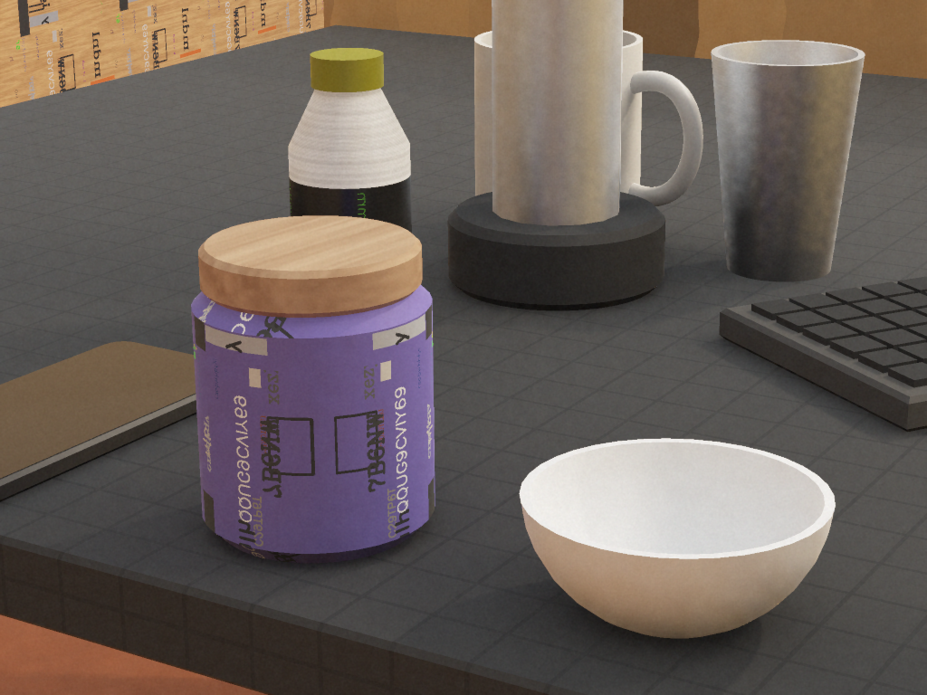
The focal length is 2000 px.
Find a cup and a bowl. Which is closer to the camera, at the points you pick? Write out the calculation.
Cup: at (783, 152), depth ≈ 91.3 cm
Bowl: at (676, 518), depth ≈ 63.5 cm
Depths: 63.5 < 91.3
Closer to the camera: bowl
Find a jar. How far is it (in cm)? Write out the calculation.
Pixel: (314, 387)
Edge pixels: (310, 215), (315, 562)
Size in the image = √((315 - 310)² + (562 - 215)²) = 347 px
Real size ≈ 11.6 cm
Distance from the camera = focal length · real size / size in the image = 2000 · 11.6 / 347 = 66.9 cm
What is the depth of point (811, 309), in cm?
84.2
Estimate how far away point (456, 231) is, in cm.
91.4
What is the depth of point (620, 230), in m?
0.895
